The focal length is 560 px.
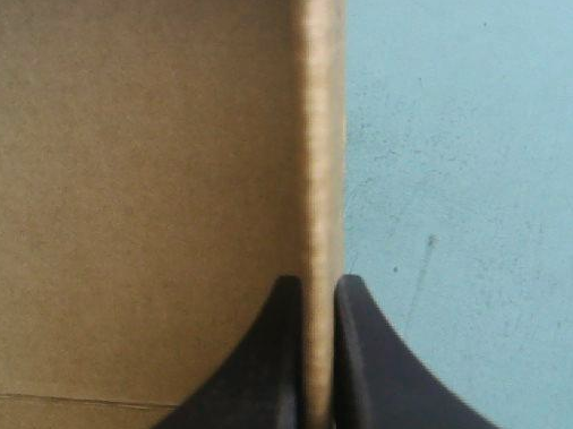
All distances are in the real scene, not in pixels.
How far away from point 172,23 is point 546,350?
38.4 cm

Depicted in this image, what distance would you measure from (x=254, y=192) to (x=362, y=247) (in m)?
0.29

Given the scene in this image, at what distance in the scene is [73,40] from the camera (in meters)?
0.16

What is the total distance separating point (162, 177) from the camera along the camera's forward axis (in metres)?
0.16

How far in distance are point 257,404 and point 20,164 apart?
12.5 cm

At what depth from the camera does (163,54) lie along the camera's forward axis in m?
0.15

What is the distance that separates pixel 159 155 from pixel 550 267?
37.3 centimetres

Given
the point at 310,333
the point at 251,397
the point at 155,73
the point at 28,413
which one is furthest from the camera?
the point at 28,413

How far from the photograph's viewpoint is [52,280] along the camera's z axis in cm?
17.8

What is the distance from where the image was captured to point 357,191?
1.480 ft

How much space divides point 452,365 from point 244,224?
12.02 inches

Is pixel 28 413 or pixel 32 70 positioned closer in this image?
pixel 32 70

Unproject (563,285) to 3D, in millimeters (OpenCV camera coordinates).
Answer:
(215, 55, 435)

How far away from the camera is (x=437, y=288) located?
432mm

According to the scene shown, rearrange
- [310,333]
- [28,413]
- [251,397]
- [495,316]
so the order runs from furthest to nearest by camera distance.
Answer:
1. [495,316]
2. [28,413]
3. [310,333]
4. [251,397]

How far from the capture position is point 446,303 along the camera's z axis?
429mm

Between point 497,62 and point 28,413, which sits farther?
point 497,62

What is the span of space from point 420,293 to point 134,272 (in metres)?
0.30

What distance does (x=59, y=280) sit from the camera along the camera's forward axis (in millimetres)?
178

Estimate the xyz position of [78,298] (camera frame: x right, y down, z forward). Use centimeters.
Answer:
(-6.4, 2.5, 17.9)

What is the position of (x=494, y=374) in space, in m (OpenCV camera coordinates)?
(0.152, 0.116, 0.417)

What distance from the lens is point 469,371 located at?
1.368 feet

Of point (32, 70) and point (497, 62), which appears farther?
point (497, 62)
